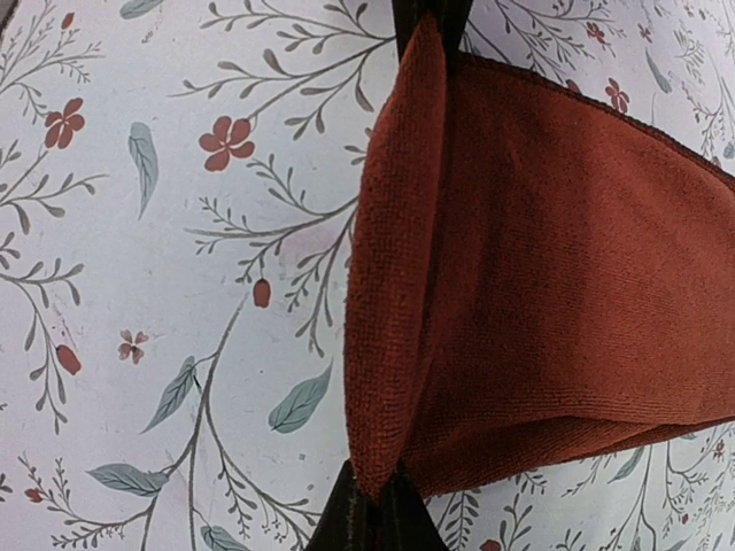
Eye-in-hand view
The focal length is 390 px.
how far is the surface at (578,66) from the surface at (159,69) in real life
A. 25.5 in B. 3.4 in C. 13.0 in D. 6.6 in
D.
I'm trying to tell which is farther from the camera, the surface at (131,354) or the surface at (578,66).
A. the surface at (131,354) B. the surface at (578,66)
B.
dist the surface at (572,344) to the surface at (544,18)?
A. 11.7 in B. 5.5 in C. 52.5 in D. 24.8 in
B.
Could you estimate how far the surface at (159,69) is from the camera?
A. 15.9 in B. 8.2 in C. 30.9 in D. 4.2 in
D.
Tell me the distance between the camera and the surface at (572,344).
A. 7.7 in B. 4.8 in
B.
How far does the camera sit from the surface at (544,18)?
A. 1.4 in B. 5.4 in C. 10.5 in D. 2.8 in
B.
What's the distance to the surface at (672,316) from the camera position?
A. 9.6 in B. 2.8 in C. 1.5 in D. 5.2 in
D.
